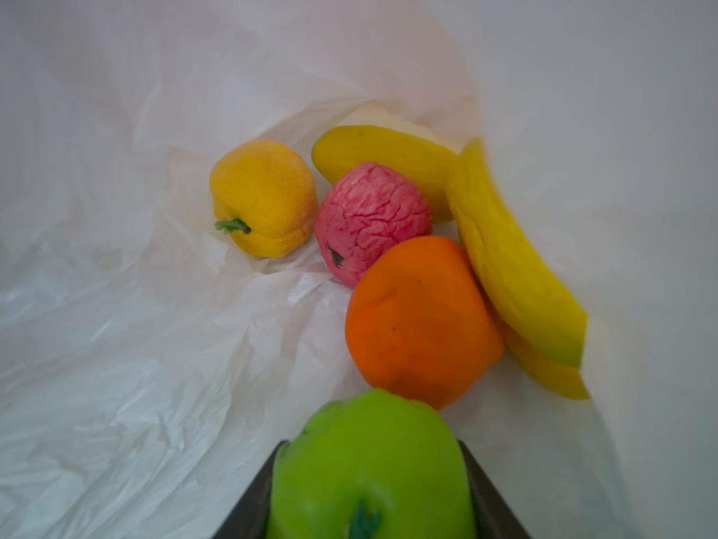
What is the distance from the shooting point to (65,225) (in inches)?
9.06

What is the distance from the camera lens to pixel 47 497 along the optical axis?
136 millimetres

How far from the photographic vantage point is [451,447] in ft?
0.243

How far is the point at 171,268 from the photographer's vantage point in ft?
0.686

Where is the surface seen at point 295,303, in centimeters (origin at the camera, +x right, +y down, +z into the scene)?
(-4.0, 2.1, 19.2)

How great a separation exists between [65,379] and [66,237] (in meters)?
0.107

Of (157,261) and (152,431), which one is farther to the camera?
(157,261)

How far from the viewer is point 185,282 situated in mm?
203

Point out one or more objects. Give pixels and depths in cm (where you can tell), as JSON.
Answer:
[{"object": "green apple", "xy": [369, 457]}, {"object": "pink-red ball", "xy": [369, 219], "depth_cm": 15.3}, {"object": "orange", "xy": [419, 321], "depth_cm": 12.5}]

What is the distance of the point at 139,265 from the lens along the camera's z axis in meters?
0.210

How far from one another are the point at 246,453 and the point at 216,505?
2.1 centimetres

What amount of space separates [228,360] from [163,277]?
77 mm

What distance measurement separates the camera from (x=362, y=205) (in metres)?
0.154

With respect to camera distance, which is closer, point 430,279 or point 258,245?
point 430,279

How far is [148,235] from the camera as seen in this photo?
22.6 centimetres

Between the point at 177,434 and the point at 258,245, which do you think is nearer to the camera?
the point at 177,434

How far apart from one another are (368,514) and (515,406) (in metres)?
0.132

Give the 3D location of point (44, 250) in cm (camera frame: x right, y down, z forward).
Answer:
(-21.4, -1.2, 21.6)
